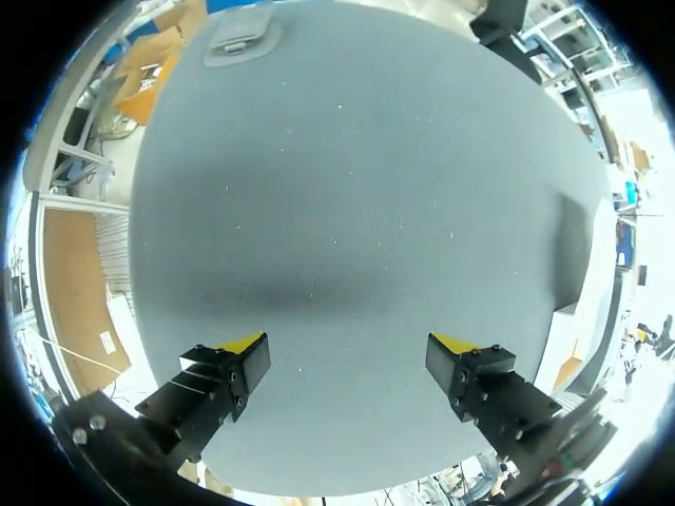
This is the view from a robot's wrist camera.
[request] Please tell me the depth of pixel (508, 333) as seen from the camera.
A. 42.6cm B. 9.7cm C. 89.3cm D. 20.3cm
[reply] D
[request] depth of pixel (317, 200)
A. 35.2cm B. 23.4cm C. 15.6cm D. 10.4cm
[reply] C
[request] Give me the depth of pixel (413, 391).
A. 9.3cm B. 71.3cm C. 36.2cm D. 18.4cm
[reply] D
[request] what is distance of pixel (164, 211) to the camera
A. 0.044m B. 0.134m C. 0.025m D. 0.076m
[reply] B
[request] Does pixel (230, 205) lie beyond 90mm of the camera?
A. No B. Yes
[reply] B
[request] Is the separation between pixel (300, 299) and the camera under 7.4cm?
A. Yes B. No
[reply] B
